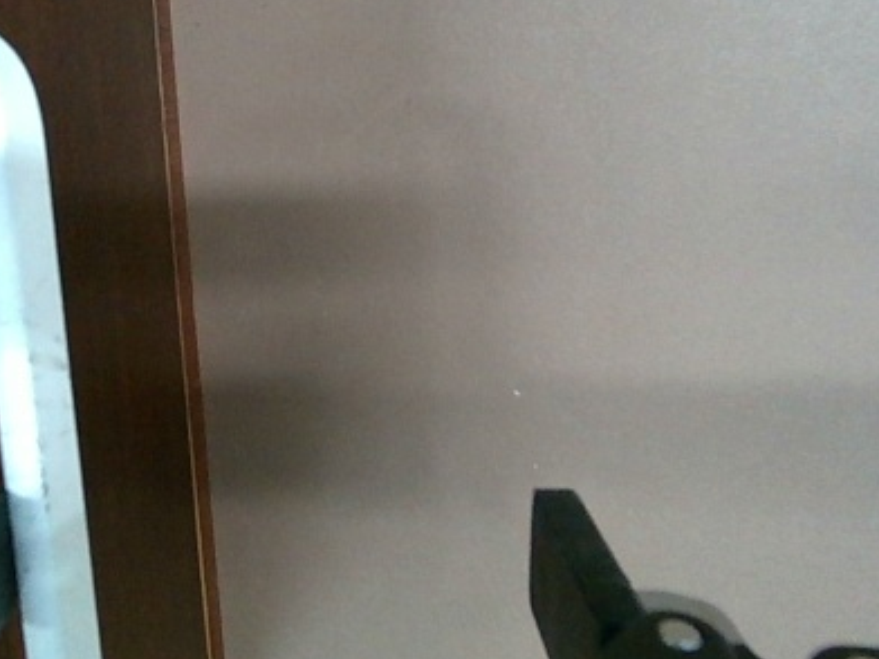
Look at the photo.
Q1. Shift needed to aim at the bar seen at (21,335), excluding any forward motion? A rough figure will do. Write numbers in words.
A1. left by thirty-eight millimetres / up by forty-five millimetres

Q2. What's the distance from my viewpoint to the bar seen at (21,335)? A rough figure will do. Write numbers in words.
A2. one hundred thirty-six millimetres

